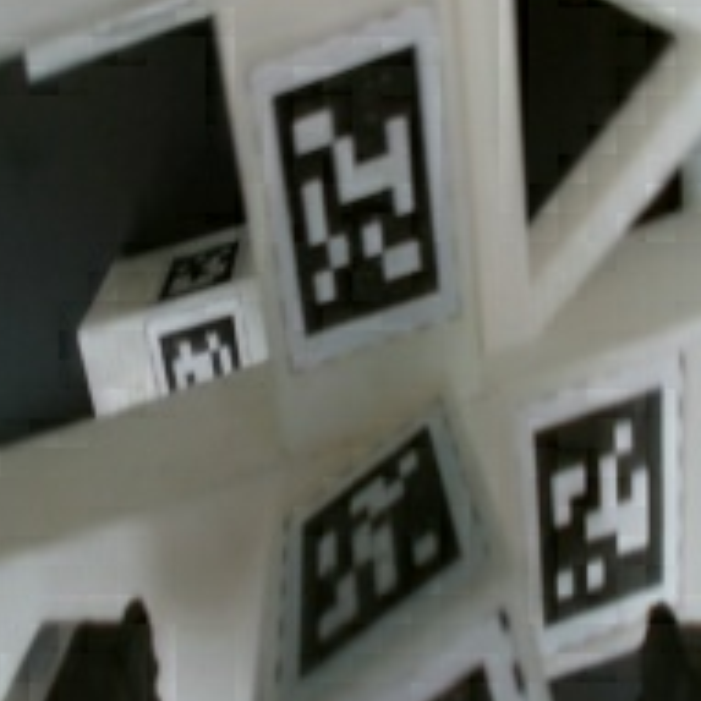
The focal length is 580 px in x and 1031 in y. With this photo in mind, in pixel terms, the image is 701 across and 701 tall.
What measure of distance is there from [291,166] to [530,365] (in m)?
0.039

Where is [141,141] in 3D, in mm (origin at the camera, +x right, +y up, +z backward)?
(-62, 35, -174)

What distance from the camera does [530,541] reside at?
0.089m

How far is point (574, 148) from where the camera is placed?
0.177 metres

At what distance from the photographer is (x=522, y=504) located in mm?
88

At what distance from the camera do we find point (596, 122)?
0.175m

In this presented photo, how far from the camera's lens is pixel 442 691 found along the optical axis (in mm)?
57

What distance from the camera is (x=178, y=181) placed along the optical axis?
0.176m

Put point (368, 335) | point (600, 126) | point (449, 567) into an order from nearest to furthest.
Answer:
point (449, 567) → point (368, 335) → point (600, 126)

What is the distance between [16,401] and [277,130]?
0.150 metres

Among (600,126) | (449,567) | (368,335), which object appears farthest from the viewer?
(600,126)

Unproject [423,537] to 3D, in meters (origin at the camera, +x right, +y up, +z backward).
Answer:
(0.008, -0.012, -0.066)

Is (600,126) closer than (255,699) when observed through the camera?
No

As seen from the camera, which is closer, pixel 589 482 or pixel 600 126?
pixel 589 482

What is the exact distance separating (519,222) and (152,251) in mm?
127

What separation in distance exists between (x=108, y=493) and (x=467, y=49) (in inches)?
2.64

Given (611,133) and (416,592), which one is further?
(611,133)

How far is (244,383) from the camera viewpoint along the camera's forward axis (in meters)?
0.104

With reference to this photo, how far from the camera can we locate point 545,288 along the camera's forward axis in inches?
3.56

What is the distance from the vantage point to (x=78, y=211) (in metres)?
0.178

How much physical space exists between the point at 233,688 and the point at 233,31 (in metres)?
0.056

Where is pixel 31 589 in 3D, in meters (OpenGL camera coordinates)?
(-0.048, -0.020, -0.088)

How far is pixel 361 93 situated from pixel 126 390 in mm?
104
